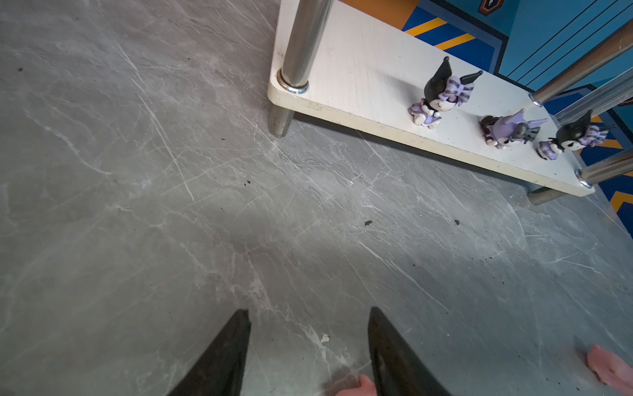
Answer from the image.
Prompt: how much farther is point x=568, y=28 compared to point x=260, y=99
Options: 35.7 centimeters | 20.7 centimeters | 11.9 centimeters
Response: 20.7 centimeters

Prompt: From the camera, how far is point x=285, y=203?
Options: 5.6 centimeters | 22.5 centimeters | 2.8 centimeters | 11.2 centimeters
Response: 22.5 centimeters

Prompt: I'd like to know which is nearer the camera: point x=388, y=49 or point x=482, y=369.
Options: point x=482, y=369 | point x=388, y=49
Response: point x=482, y=369

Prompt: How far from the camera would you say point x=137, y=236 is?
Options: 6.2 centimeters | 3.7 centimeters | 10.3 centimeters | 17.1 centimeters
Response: 17.1 centimeters

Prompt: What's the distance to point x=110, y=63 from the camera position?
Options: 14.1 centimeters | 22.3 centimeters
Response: 22.3 centimeters

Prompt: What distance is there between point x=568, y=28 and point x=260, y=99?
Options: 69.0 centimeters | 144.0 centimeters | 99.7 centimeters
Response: 69.0 centimeters

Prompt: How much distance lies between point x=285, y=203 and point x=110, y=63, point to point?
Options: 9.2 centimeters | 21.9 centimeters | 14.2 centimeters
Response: 21.9 centimeters

